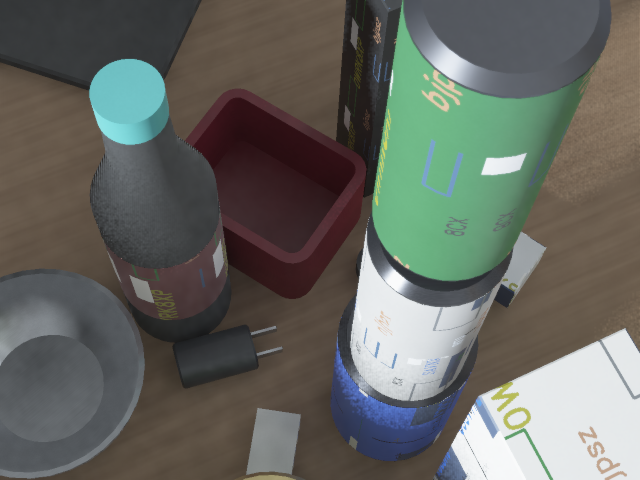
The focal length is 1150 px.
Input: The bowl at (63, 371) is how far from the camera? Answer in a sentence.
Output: In this image, the depth of the bowl at (63, 371) is roughly 65 centimetres.
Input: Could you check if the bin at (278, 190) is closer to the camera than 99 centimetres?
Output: yes
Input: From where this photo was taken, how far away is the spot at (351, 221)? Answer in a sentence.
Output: Along the camera's viewing axis, the spot at (351, 221) is 67 centimetres out.
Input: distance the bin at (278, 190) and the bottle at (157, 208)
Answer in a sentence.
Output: From the bin at (278, 190) to the bottle at (157, 208) it is 19 centimetres.
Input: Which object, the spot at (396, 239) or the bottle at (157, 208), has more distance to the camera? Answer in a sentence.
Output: Between the spot at (396, 239) and the bottle at (157, 208), the more distant from the lens is the bottle at (157, 208).
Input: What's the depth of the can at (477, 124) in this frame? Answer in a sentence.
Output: Seen from the camera, the can at (477, 124) lies at a depth of 30 centimetres.
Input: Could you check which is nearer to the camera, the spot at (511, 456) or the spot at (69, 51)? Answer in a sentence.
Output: In the depth comparison of the spot at (511, 456) and the spot at (69, 51), the closer one is the spot at (511, 456).
